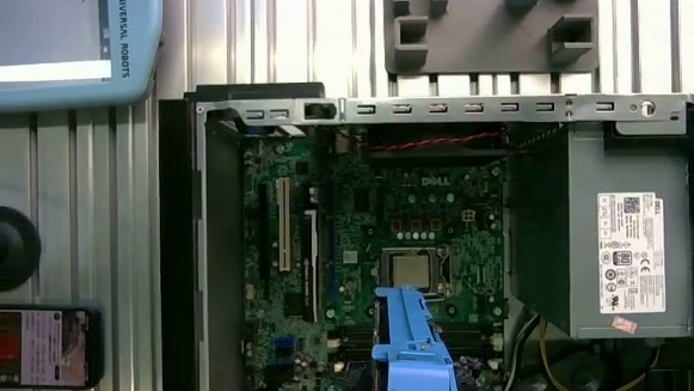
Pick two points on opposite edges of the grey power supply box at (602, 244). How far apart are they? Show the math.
Real size ≈ 13.7 cm
Edge pixels: (600, 124), (604, 337)
Size in pixels = √((604 - 600)² + (337 - 124)²) = 213 px
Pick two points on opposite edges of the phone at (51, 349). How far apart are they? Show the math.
Real size ≈ 7.8 cm
Edge pixels: (51, 307), (51, 388)
Size in pixels = 388 - 307 = 81 px
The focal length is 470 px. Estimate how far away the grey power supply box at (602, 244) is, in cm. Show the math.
Distance from the camera = focal length × real size / size in pixels = 470 × 13.7 / 213 = 30.2 cm
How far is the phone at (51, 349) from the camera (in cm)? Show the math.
Distance from the camera = focal length × real size / size in pixels = 470 × 7.8 / 81 = 45.3 cm
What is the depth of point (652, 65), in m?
0.457
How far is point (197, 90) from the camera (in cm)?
31.6
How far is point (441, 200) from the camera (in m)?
0.444
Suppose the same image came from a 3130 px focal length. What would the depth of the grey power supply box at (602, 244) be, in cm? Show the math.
Distance from the camera = focal length × real size / size in pixels = 3130 × 13.7 / 213 = 201.3 cm
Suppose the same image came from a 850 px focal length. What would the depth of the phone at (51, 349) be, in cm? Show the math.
Distance from the camera = focal length × real size / size in pixels = 850 × 7.8 / 81 = 81.9 cm
